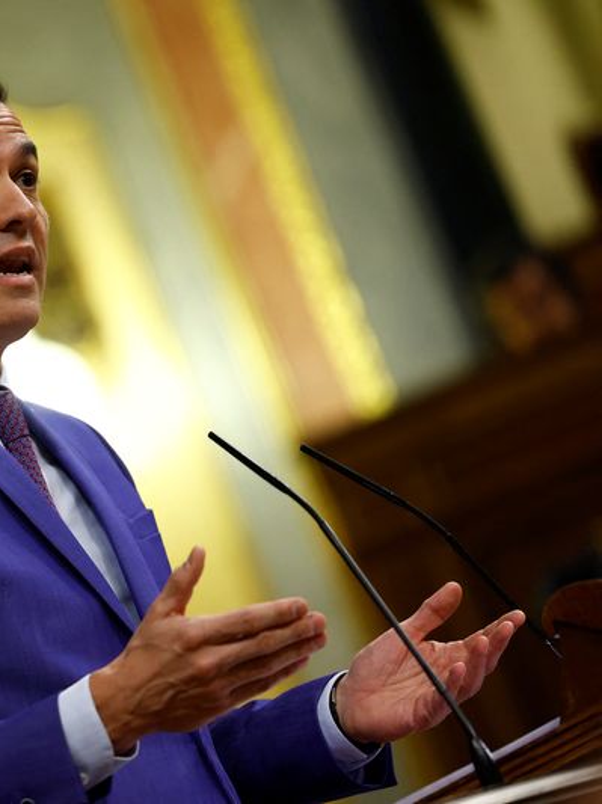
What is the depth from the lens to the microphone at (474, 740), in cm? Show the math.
Edges: (212, 431), (493, 788)
Real size across the line of sight ≈ 41.3 cm
Apparent size = √((493 - 212)² + (788 - 431)²) = 454 px
Focal length ≈ 3400 px
Depth = focal length · real size / apparent size = 3400 · 41.3 / 454 = 309.3 cm
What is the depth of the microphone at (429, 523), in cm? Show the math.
Edges: (301, 443), (560, 652)
Real size across the line of sight ≈ 35.0 cm
Apparent size = √((560 - 301)² + (652 - 443)²) = 333 px
Depth = focal length · real size / apparent size = 3400 · 35.0 / 333 = 357.4 cm
